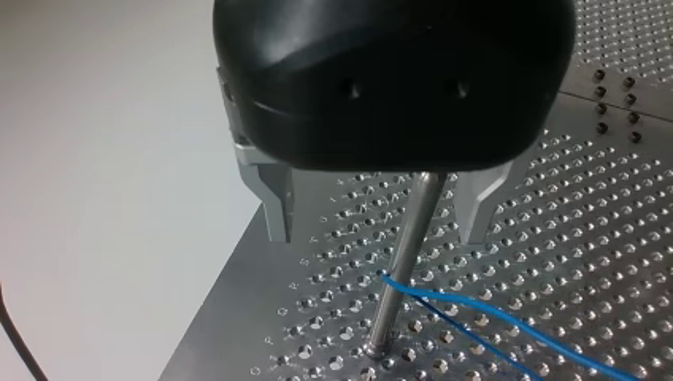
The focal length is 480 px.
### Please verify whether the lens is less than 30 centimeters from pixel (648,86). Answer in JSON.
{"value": false}

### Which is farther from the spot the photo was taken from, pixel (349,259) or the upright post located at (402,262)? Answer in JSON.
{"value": "pixel (349,259)"}

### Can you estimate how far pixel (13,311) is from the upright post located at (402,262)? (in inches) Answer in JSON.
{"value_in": 9.7}

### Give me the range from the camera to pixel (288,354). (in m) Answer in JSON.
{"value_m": 0.291}

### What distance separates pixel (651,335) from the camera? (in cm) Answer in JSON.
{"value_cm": 32.4}

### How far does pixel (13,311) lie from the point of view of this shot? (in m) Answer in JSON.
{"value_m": 0.297}

